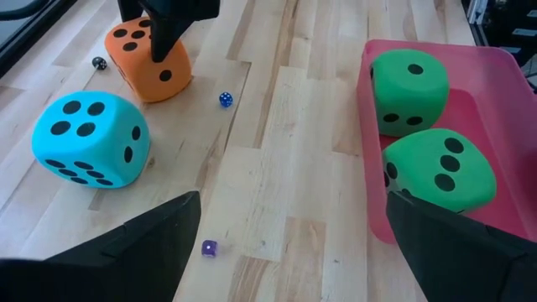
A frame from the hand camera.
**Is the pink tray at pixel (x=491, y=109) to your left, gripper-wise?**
no

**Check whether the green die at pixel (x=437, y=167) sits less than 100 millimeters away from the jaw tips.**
no

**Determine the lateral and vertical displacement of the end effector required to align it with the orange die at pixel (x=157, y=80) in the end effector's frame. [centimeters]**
15.6 to the left and 2.6 up

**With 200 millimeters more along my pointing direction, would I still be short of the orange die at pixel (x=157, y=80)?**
yes

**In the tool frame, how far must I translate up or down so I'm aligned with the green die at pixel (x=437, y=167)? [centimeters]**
3.7 down

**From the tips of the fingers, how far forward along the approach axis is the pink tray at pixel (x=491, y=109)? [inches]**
10.4

